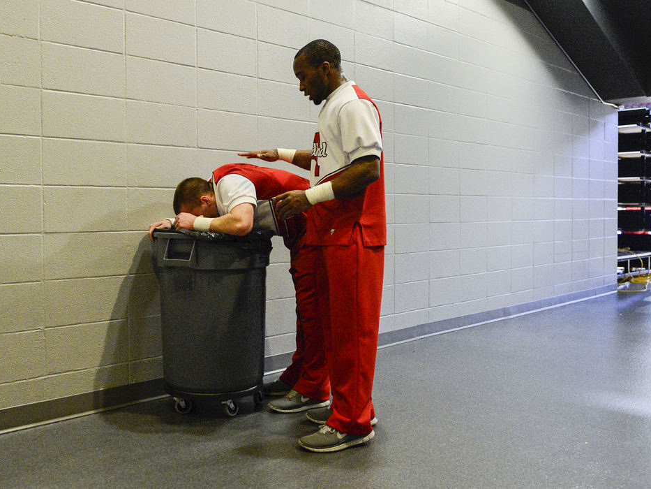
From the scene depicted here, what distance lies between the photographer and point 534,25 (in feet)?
17.5

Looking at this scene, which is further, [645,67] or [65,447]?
[645,67]

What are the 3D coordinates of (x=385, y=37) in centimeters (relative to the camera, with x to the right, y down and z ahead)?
(42, -143, 391)

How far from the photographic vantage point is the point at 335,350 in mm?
2172

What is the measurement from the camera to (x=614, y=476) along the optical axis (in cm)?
192

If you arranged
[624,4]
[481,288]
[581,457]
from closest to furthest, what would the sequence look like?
[581,457], [481,288], [624,4]

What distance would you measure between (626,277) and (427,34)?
488 cm

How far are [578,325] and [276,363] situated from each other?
2.68m

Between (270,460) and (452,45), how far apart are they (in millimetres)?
3544

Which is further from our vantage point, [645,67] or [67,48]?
[645,67]

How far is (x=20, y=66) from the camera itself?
2397mm

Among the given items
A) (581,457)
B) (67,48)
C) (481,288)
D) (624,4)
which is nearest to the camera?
(581,457)

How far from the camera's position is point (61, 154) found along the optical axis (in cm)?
252

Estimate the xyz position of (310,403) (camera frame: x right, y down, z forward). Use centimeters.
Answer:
(-7, 75, 265)

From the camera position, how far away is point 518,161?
16.9 ft

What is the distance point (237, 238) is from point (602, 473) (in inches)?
63.7

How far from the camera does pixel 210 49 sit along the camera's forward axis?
9.75 ft

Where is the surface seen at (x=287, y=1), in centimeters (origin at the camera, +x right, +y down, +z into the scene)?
(-22, -142, 330)

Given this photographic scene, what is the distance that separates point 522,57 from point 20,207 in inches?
175

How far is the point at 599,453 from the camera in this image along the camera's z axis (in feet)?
6.95

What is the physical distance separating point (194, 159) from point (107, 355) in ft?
3.47

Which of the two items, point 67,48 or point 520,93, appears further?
point 520,93

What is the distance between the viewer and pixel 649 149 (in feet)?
23.6
